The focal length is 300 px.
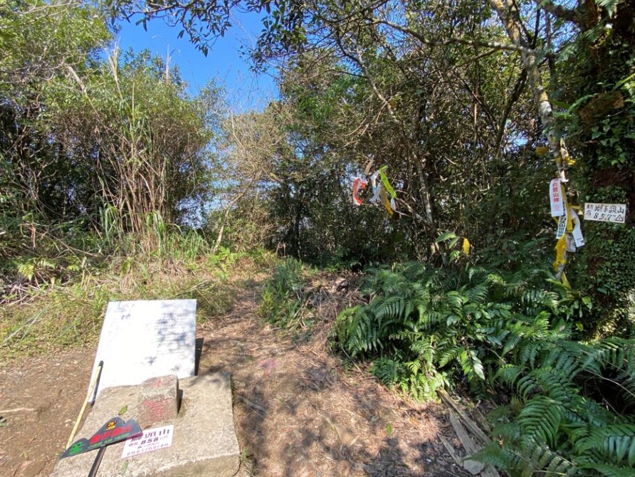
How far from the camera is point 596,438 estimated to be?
4.22 feet

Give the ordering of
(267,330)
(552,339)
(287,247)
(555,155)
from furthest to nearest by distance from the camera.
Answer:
(287,247) → (267,330) → (555,155) → (552,339)

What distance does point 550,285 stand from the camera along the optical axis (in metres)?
2.20

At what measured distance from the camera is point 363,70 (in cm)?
384

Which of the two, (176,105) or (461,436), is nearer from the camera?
(461,436)

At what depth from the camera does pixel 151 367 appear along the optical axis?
2304 millimetres

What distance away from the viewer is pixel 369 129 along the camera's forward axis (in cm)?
415

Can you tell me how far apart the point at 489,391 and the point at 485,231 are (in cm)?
171

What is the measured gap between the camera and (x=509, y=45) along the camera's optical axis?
2.66 meters

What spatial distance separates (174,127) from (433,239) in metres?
4.25

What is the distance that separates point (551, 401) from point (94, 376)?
115 inches

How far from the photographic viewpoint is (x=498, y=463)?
144cm

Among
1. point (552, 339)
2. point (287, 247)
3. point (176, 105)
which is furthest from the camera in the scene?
point (287, 247)

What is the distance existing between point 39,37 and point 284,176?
3664mm

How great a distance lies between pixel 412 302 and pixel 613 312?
50.3 inches

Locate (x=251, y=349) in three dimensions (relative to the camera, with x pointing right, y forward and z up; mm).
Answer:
(-616, 2834, -1059)

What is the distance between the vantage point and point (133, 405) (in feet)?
6.49

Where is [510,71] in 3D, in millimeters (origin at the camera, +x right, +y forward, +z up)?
(2275, 3564, 1956)

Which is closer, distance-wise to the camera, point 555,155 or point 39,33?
point 555,155

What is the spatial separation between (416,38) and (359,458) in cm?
399

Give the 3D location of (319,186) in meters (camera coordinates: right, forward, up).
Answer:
(0.05, 6.14, 1.03)

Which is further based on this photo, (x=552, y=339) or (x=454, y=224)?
(x=454, y=224)

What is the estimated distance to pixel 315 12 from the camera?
3122 millimetres
